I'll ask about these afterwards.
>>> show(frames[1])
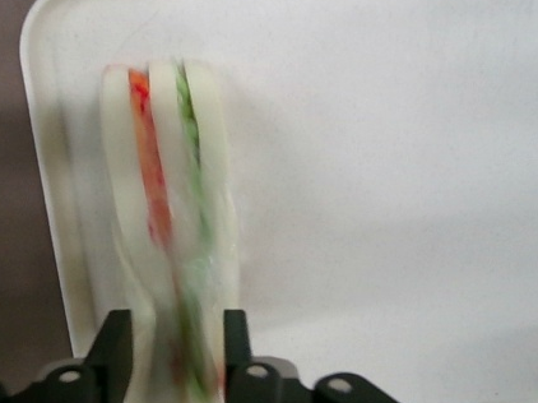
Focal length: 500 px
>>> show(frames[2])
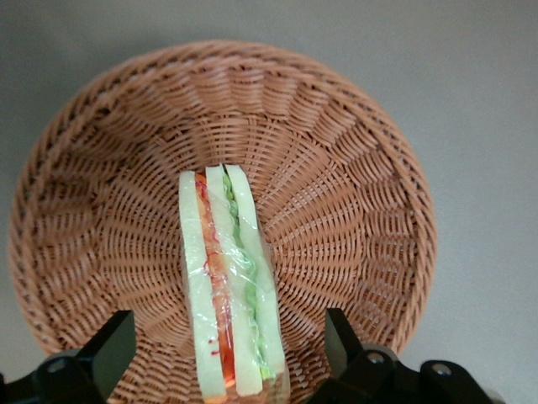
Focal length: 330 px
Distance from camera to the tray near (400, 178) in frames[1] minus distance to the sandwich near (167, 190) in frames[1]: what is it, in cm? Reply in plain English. The distance from the camera to the tray near (400, 178) in frames[1] exceeds that to the sandwich near (167, 190) in frames[1] by 6.2cm.
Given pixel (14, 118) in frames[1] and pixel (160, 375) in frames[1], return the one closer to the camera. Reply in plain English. From the camera's viewpoint, the closer of pixel (14, 118) in frames[1] and pixel (160, 375) in frames[1] is pixel (160, 375) in frames[1].
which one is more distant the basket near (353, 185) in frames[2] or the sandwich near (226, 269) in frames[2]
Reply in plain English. For the basket near (353, 185) in frames[2] versus the sandwich near (226, 269) in frames[2], the deeper object is the basket.
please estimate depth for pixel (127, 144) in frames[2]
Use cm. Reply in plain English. Pixel (127, 144) in frames[2] appears at a camera distance of 23.9cm.
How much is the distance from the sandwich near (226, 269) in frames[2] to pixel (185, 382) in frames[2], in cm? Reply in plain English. As the crow flies, the sandwich near (226, 269) in frames[2] to pixel (185, 382) in frames[2] is 15.3cm.
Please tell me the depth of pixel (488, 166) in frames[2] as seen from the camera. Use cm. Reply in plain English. From the lens, pixel (488, 166) in frames[2] is about 27.2cm away.
